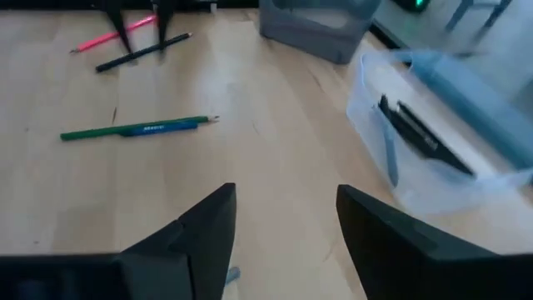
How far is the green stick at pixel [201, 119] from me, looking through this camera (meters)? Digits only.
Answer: 0.337
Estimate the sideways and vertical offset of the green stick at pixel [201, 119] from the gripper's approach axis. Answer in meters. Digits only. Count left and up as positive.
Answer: +0.091, -0.028
